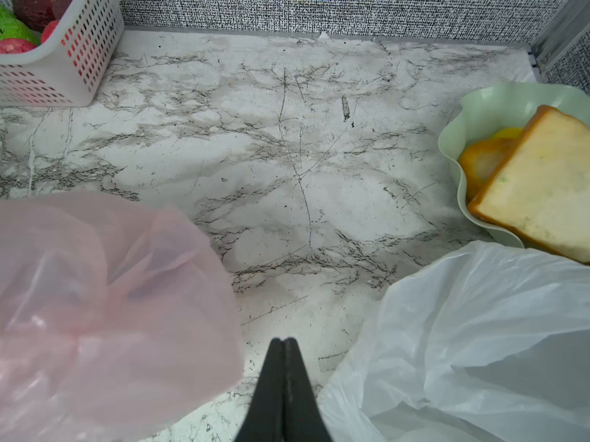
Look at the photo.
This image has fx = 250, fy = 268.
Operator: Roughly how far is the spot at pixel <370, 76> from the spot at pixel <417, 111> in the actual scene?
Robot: roughly 9.5 cm
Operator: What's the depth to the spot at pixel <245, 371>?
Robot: roughly 24.9 cm
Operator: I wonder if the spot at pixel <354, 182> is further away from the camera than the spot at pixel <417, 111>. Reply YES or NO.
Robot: NO
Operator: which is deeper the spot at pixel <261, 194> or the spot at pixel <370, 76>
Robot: the spot at pixel <370, 76>
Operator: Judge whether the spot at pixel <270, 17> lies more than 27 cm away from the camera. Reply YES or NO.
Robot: YES
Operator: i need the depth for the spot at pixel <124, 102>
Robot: roughly 38.3 cm
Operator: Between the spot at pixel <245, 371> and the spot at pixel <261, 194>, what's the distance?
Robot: roughly 18.9 cm
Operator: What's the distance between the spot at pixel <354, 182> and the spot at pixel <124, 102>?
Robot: roughly 38.1 cm
